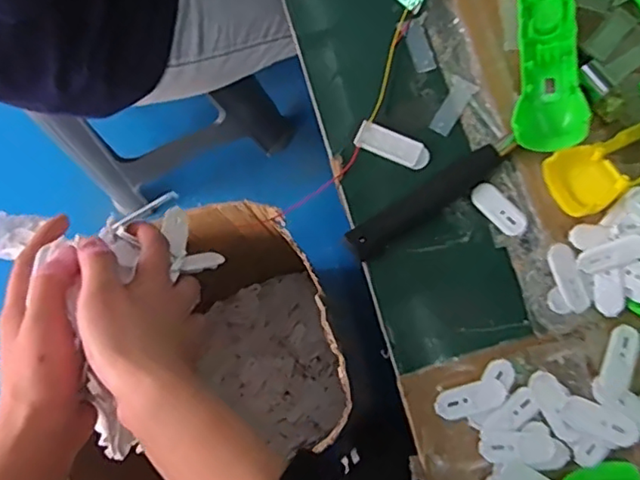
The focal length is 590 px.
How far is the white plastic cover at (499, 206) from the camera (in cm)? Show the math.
Endpoints: (476, 187), (524, 234)
True size ~ 5.0 cm
Size in pixels = sqrt((524 - 476)**2 + (234 - 187)**2) = 67 px
Depth = focal length * true size / size in pixels = 590 * 5.0 / 67 = 44.0 cm
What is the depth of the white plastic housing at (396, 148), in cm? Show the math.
Endpoints: (357, 131), (429, 161)
True size ~ 6.1 cm
Size in pixels = sqrt((429 - 357)**2 + (161 - 131)**2) = 78 px
Depth = focal length * true size / size in pixels = 590 * 6.1 / 78 = 46.1 cm
